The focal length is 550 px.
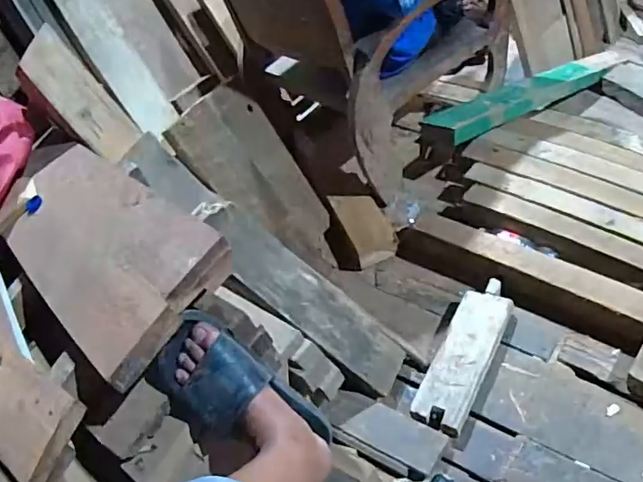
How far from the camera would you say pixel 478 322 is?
1.161m

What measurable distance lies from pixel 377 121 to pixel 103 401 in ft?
2.906

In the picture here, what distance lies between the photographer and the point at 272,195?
4.152 ft

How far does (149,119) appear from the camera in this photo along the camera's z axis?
3.857 ft

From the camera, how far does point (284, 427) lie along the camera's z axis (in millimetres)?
614

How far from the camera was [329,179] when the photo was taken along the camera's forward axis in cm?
152.1

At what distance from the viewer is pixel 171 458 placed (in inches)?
26.66

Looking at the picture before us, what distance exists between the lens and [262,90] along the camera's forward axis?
5.031 ft

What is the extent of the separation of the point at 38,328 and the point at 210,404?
40.1 centimetres

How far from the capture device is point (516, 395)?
1090 millimetres

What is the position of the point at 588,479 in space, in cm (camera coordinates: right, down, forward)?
(51.9, 46.9, 92.0)

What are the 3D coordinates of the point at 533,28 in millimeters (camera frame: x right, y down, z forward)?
(611, -692, 1548)

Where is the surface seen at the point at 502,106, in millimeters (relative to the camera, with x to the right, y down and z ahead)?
(471, -379, 1418)

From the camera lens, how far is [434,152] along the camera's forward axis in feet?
4.932
